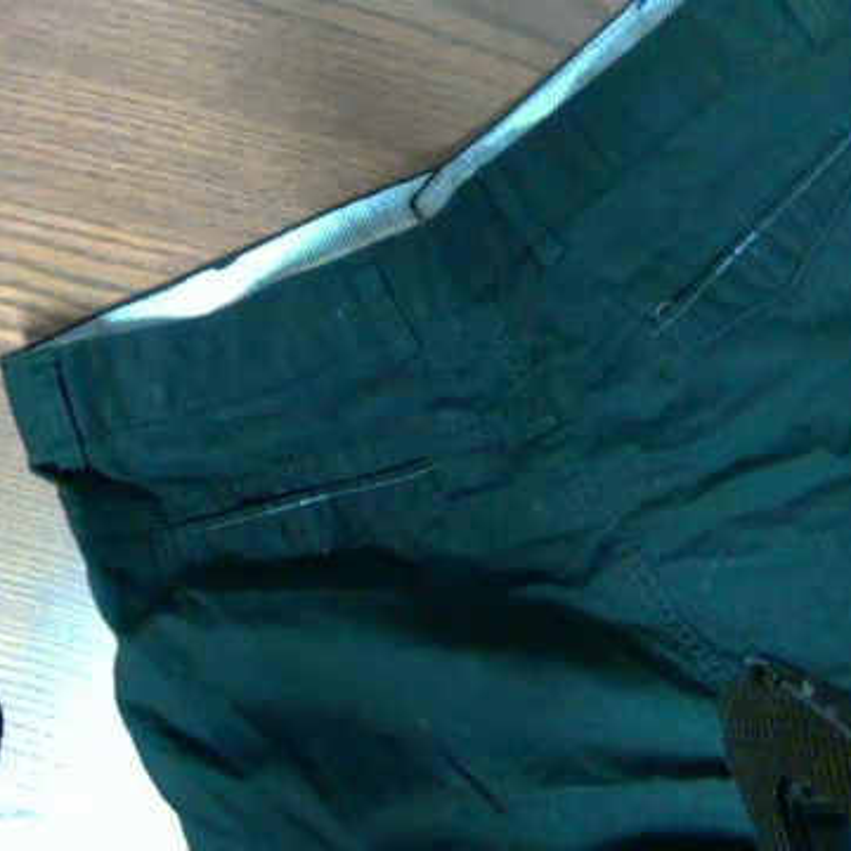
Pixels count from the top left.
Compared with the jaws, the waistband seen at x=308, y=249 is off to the left.
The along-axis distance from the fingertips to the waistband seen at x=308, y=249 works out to 27.6 centimeters.
